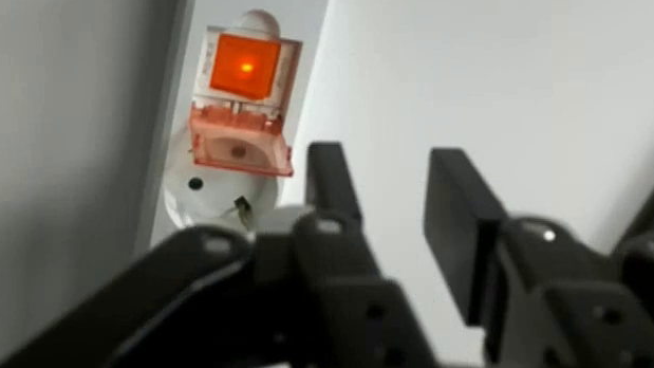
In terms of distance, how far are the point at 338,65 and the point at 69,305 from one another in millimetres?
150

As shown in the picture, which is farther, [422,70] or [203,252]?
[422,70]

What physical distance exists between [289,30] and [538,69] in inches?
4.70

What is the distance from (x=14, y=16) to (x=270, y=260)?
0.186 meters

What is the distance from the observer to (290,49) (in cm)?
26.0

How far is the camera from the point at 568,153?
344mm

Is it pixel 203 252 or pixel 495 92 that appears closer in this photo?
pixel 203 252

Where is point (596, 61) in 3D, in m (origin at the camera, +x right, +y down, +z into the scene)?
(0.110, -0.051, 0.328)

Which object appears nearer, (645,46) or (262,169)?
(262,169)

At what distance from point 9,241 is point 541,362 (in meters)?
0.248

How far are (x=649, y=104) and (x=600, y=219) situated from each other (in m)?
0.055

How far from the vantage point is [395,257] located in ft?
1.140

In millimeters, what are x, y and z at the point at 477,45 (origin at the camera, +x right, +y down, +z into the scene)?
(59, -56, 312)

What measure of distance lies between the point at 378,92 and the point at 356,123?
0.60 inches

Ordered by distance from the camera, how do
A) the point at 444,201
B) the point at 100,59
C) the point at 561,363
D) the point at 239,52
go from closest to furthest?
1. the point at 561,363
2. the point at 444,201
3. the point at 239,52
4. the point at 100,59

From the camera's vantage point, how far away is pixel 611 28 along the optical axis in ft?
1.060

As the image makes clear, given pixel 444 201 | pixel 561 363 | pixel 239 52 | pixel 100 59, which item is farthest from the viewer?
pixel 100 59

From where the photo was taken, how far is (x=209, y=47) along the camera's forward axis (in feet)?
0.838

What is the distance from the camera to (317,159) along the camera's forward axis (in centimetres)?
16.0

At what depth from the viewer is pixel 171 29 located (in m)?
0.280

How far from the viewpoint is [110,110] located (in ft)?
0.949

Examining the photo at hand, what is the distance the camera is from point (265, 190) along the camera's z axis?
0.288 meters

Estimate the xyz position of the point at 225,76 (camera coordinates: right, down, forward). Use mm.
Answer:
(-35, -37, 261)
